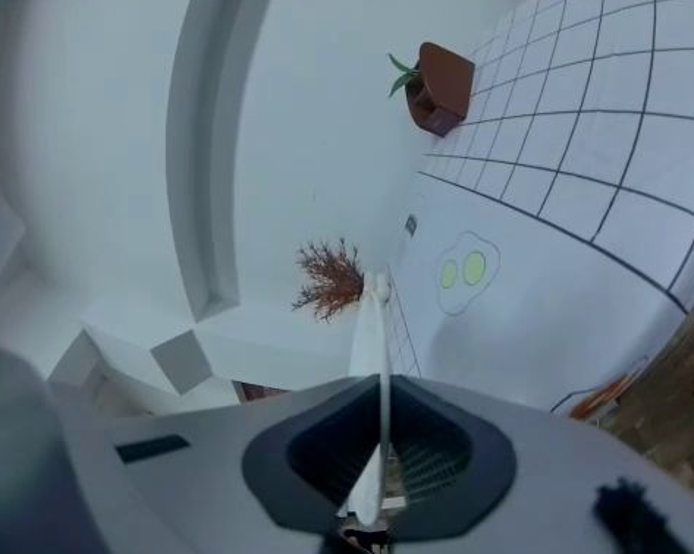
**Pixel [288, 368] — depth? Give it in mm. Number only.**
992

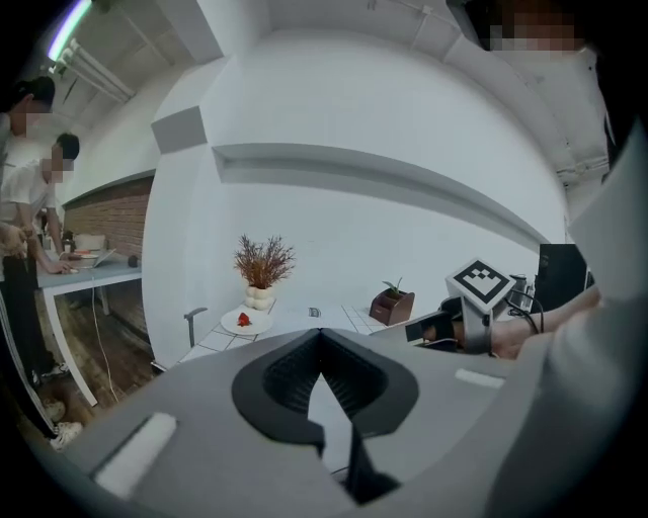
**Pixel [409, 315] — depth? Give it in mm. Number only.**
560

